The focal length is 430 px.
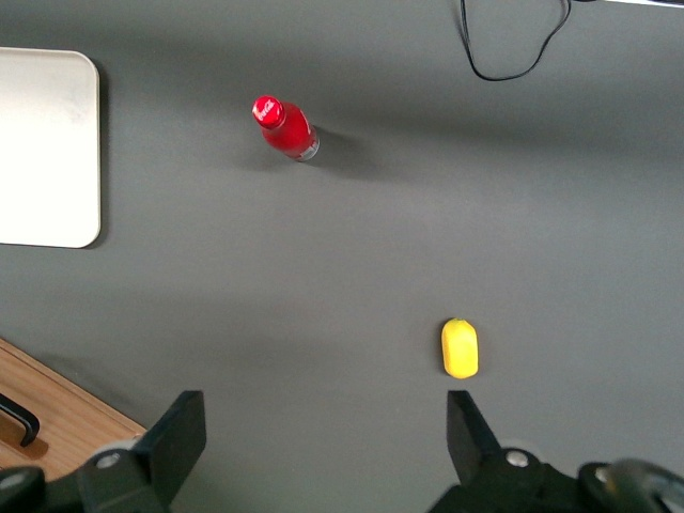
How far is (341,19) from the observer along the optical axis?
0.538m

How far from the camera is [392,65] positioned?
0.545m

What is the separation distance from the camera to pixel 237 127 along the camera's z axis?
561 millimetres

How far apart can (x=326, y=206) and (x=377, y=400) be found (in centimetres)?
28.6

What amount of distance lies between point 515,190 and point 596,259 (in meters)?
0.146

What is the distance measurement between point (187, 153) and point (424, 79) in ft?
1.070

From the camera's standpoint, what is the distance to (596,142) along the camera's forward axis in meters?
0.556

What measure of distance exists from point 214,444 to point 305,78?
1.798 feet

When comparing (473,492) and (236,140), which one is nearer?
(473,492)

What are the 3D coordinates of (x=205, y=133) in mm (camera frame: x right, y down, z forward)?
(-189, -159, 563)

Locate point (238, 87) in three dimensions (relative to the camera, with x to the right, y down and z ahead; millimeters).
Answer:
(-143, -217, 554)

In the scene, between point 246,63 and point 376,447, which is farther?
point 376,447

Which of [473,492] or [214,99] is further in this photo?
[214,99]

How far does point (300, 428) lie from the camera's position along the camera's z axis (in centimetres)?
62.0

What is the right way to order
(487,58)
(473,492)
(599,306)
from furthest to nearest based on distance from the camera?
(599,306)
(487,58)
(473,492)

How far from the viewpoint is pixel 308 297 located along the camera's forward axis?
59.0 centimetres

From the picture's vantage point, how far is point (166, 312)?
1.957 ft

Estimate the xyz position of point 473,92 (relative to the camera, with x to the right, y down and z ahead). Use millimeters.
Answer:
(162, -208, 549)

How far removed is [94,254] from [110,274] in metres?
0.033

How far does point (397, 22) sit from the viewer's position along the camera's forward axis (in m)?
0.538

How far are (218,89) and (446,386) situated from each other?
0.527 metres

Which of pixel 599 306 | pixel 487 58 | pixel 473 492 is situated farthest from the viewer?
pixel 599 306

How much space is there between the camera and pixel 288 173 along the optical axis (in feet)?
1.859
